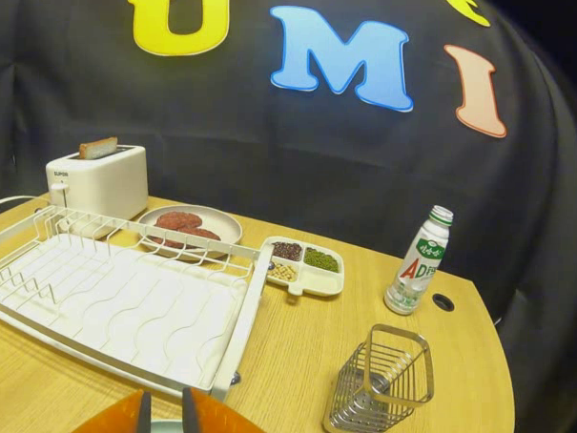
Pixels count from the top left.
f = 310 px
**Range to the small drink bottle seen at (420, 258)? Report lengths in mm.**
~462 millimetres.

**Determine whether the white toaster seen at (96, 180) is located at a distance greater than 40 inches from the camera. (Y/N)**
N.

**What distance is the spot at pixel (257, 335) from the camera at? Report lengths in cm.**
~36.9 centimetres.

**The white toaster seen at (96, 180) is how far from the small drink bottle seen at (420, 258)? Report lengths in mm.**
~544 millimetres.

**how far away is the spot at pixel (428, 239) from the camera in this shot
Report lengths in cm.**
~45.0 centimetres.

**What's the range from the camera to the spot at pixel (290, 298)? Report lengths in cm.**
~46.3 centimetres.

